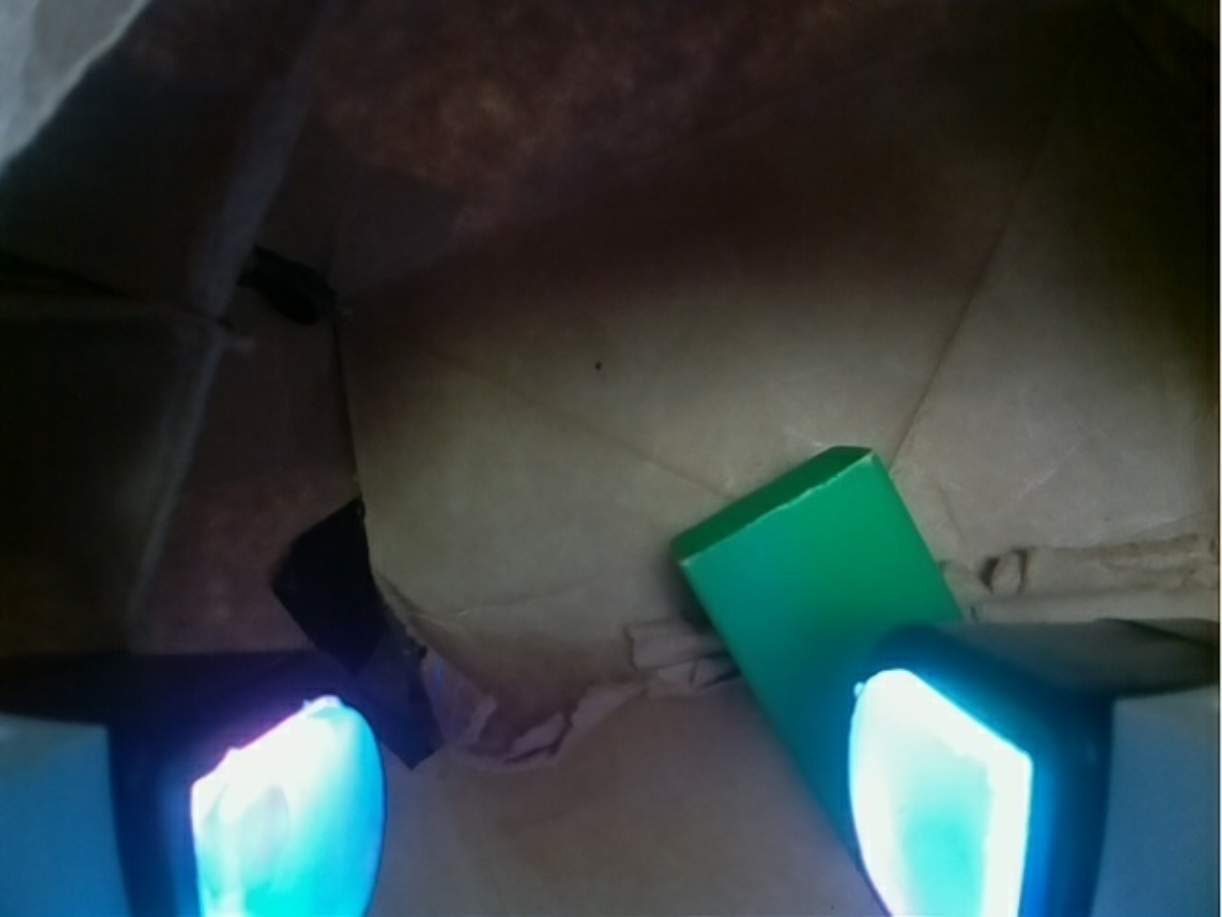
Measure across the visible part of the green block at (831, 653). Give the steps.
True size ≈ 2.9 cm
Endpoints: (757, 698), (946, 585)
Size in the image = √((946 - 757)² + (698 - 585)²) = 220 px
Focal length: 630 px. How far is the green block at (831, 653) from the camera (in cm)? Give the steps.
Depth = focal length × true size / size in the image = 630 × 2.9 / 220 = 8.3 cm
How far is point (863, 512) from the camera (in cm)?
8.2
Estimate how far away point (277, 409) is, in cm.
11.1
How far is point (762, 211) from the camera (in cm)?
10.7
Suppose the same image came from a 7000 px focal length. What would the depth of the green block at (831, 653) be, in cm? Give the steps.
Depth = focal length × true size / size in the image = 7000 × 2.9 / 220 = 92.3 cm
